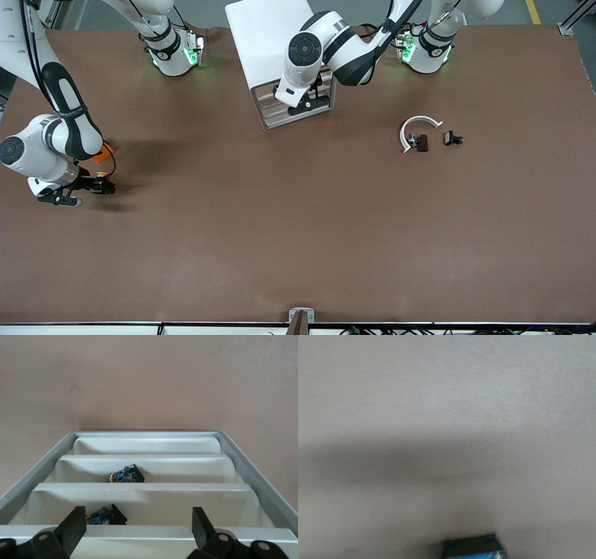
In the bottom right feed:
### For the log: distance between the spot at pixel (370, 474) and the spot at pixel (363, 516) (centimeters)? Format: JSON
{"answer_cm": 2.6}

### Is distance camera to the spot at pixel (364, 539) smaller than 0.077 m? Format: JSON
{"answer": false}

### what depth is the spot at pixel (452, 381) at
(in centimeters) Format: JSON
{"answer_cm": 17.4}

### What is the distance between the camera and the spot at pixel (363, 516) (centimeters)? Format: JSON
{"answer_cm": 17.9}

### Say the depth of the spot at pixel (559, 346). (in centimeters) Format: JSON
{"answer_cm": 17.3}

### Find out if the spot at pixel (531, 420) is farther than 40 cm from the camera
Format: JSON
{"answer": false}

